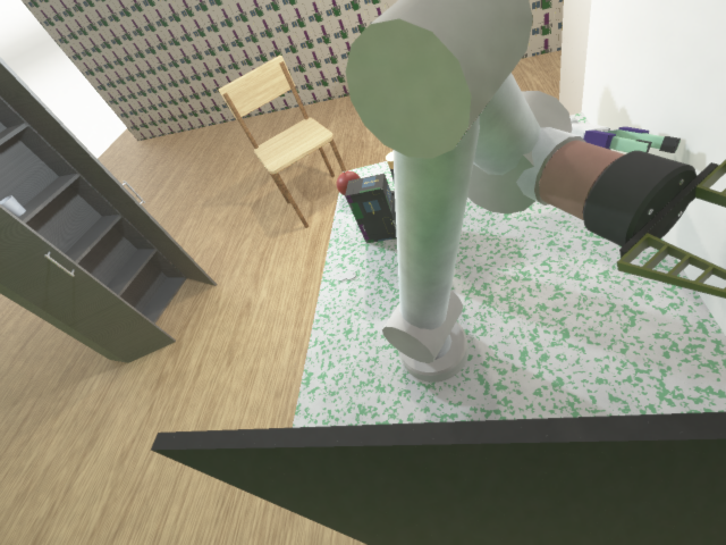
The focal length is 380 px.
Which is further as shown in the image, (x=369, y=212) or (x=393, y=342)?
(x=369, y=212)

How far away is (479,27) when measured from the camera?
236 millimetres

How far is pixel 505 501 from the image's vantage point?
1.607ft

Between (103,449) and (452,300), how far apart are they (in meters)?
2.014

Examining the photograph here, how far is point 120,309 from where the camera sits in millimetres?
1906

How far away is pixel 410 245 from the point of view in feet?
1.405

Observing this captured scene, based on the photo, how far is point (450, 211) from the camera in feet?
1.231

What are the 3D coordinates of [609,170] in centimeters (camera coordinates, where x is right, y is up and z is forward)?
(21.7, 8.9, 33.1)

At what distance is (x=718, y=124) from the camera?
20.53 inches

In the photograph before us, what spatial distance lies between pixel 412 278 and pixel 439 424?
18.7 centimetres

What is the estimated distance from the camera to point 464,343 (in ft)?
2.225

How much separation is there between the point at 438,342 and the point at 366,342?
0.221 metres

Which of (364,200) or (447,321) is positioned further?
(364,200)

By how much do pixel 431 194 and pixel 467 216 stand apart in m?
0.624

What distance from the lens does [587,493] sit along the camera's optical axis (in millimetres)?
427

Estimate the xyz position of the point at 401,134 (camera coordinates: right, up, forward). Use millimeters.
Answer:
(29, 106, 290)

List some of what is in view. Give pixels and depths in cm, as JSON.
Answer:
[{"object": "box", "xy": [372, 207], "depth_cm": 90.0}]

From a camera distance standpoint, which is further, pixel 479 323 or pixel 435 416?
pixel 479 323
